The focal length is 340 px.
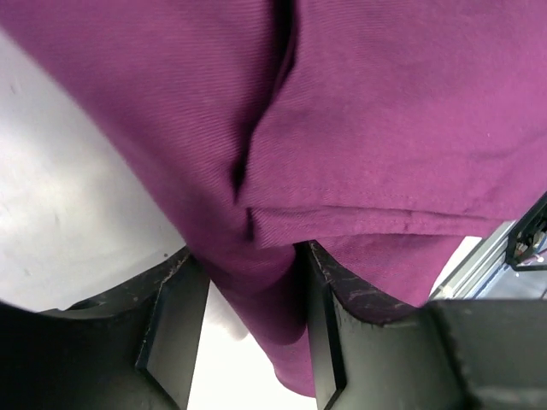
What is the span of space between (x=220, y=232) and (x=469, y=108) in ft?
0.493

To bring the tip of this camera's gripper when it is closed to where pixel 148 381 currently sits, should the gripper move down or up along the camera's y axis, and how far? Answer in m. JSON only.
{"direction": "down", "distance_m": 0.023}

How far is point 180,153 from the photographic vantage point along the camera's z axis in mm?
114

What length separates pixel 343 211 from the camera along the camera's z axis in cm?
15.2

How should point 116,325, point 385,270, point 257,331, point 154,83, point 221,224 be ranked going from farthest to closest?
point 385,270 > point 257,331 > point 221,224 > point 154,83 > point 116,325

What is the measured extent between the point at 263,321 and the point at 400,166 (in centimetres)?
9.8

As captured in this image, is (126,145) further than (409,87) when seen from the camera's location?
No

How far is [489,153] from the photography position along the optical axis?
0.193 metres

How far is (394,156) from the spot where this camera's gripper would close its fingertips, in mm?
79

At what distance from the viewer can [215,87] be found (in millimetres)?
116

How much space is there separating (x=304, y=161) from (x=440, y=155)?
0.280ft

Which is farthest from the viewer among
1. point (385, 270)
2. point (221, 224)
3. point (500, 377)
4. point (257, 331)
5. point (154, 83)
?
point (385, 270)

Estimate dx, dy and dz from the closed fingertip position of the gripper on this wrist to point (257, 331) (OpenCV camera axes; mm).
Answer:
(1, 39, 2)

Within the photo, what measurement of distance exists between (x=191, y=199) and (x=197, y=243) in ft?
0.056

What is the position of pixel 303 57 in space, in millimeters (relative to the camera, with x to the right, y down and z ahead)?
(14, -56, 124)

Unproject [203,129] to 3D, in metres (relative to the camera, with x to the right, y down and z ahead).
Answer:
(-0.022, -0.027, 0.115)

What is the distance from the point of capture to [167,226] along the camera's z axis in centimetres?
14.0

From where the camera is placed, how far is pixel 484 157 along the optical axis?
0.628 ft

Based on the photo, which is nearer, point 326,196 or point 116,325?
point 116,325

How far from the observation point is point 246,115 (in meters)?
0.124

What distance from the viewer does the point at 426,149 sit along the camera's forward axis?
0.170m

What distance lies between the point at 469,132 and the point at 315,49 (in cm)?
11.1

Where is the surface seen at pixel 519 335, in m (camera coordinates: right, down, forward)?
(0.024, 0.012, 0.032)

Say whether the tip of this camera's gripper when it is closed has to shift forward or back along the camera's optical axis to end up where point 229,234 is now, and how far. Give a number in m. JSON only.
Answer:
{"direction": "back", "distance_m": 0.021}

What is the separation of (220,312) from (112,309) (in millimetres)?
112

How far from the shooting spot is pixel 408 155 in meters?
0.165

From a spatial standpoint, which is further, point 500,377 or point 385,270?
point 385,270
